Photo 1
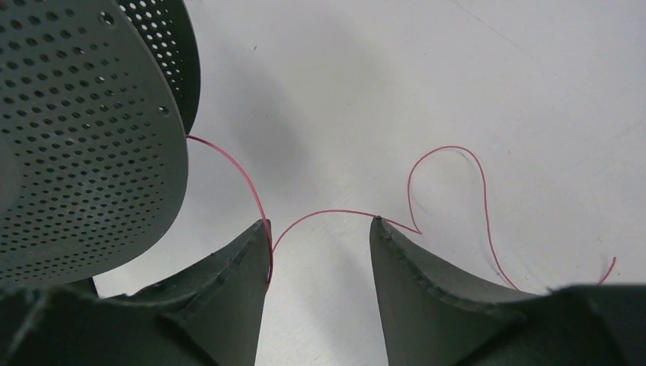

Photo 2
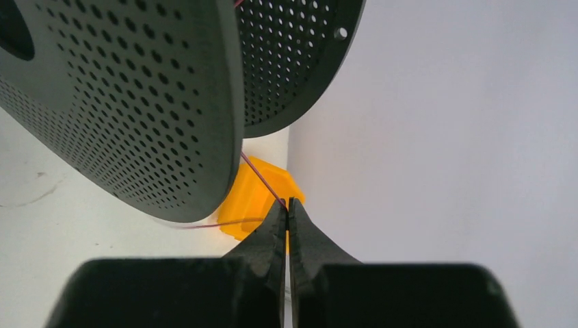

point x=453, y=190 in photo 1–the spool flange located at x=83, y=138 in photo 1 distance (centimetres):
23.6
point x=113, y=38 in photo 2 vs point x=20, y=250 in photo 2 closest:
point x=113, y=38 in photo 2
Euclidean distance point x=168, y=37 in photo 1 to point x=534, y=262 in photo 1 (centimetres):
26.0
